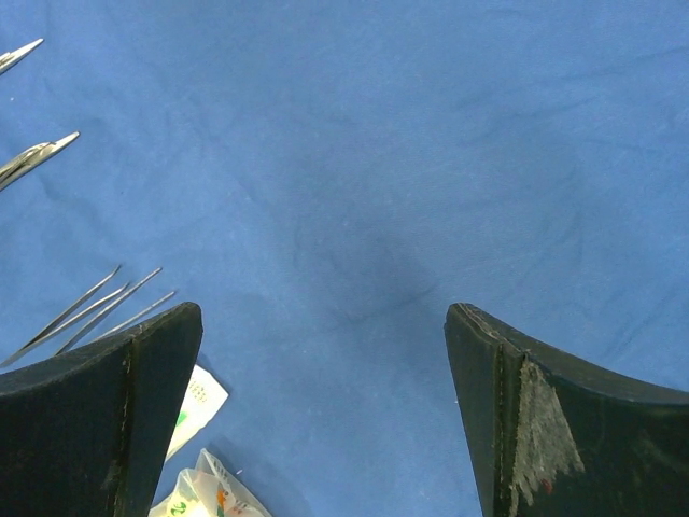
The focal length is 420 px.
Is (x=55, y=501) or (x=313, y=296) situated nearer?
(x=55, y=501)

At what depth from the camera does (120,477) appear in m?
0.09

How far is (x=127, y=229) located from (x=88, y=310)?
0.209 ft

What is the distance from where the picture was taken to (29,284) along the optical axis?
305 millimetres

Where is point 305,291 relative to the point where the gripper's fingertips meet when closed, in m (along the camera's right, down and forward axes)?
(-0.019, 0.002, 0.133)

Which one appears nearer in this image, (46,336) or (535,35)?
(535,35)

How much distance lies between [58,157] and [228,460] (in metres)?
0.25

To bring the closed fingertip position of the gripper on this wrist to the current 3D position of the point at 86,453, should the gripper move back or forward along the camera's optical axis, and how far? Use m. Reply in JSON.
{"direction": "back", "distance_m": 0.069}

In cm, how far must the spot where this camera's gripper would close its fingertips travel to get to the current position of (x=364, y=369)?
13.8

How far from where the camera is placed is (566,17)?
0.891 feet

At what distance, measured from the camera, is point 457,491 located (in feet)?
0.87

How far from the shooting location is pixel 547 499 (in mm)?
81

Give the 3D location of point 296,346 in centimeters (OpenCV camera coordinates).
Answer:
(-3.2, 5.5, 28.1)

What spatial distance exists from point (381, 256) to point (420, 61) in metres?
0.13

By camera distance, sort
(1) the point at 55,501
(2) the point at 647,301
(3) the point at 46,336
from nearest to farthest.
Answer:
(1) the point at 55,501 → (2) the point at 647,301 → (3) the point at 46,336

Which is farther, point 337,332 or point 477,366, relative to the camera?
point 337,332

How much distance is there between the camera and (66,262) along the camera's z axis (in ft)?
0.99

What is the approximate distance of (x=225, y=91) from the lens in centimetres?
29.5

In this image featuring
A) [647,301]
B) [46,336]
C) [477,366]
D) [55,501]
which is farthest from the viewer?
[46,336]

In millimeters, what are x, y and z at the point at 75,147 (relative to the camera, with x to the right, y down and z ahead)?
(-197, -84, 306)

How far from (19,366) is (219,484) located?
17.5 cm

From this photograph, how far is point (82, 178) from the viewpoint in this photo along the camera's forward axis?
30.4 centimetres

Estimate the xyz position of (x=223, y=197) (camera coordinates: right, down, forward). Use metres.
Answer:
(-0.084, -0.045, 0.291)

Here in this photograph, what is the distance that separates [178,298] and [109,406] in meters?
0.21

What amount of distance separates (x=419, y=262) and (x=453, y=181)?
0.06 m

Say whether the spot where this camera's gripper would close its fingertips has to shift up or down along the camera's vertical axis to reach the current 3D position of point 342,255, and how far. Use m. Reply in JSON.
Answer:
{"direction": "up", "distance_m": 0.021}

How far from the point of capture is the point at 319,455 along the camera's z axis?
27.5 centimetres
